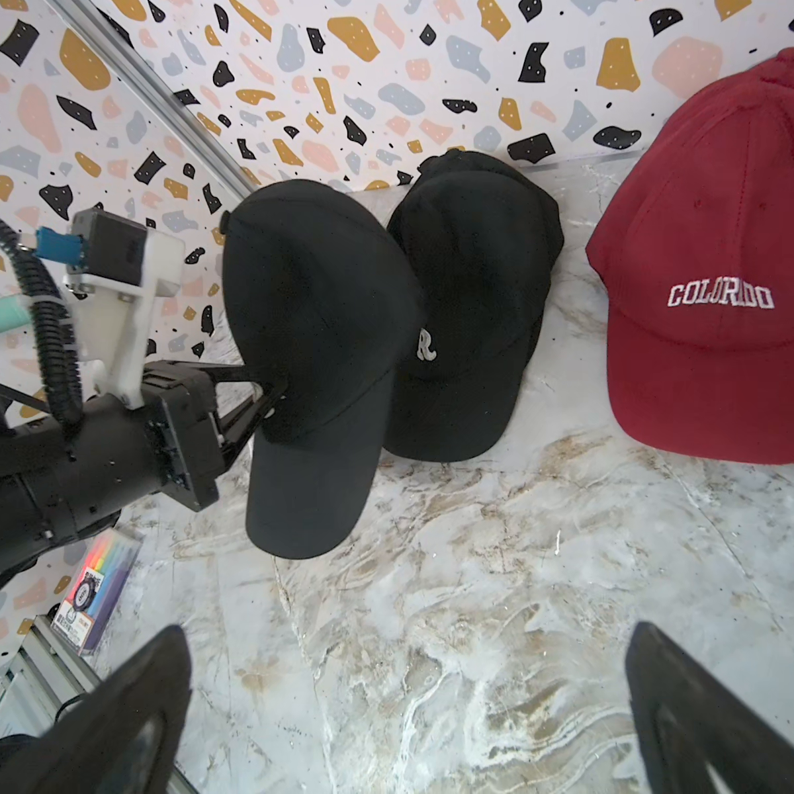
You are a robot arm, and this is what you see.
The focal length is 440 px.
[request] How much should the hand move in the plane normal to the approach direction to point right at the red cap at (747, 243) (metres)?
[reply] 0.229 m right / 0.039 m up
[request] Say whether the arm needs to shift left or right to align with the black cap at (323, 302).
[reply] left
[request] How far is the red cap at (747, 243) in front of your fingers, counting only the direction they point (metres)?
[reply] approx. 0.254 m
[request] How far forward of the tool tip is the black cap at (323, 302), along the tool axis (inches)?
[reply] approx. 9.8 in
